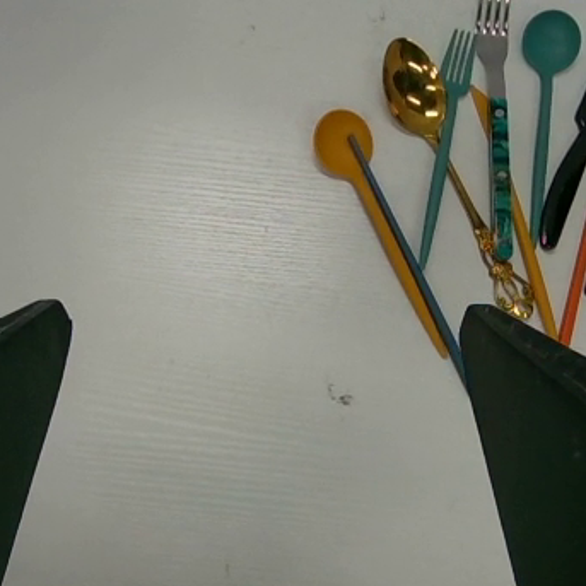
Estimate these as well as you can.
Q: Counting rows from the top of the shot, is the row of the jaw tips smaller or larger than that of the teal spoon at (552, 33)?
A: The row number is larger for the jaw tips.
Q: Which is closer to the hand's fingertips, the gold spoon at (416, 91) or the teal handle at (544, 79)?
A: the gold spoon
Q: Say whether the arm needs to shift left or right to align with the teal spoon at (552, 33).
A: Right, no doubt.
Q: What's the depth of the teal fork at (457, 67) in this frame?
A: Depth: 0.477m.
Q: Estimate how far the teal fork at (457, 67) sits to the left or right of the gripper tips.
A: Should be 0.124m right.
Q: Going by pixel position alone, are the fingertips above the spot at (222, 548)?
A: Yes.
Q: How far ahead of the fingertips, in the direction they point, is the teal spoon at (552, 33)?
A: 0.332m from the fingertips.
